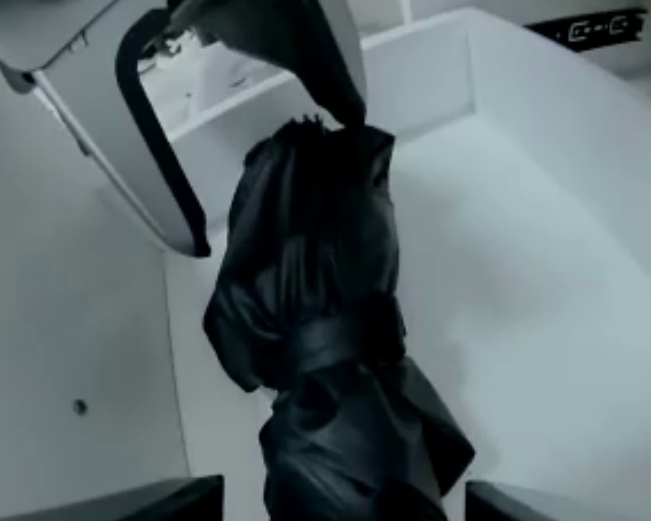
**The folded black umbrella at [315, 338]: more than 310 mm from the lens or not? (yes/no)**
no

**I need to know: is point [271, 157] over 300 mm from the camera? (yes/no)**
no

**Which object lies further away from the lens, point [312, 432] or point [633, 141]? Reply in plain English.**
Farther: point [633, 141]

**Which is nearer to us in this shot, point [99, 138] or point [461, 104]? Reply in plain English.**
It looks like point [99, 138] is nearer.

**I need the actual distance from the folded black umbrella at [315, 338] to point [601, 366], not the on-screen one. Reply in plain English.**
Roughly 145 mm.

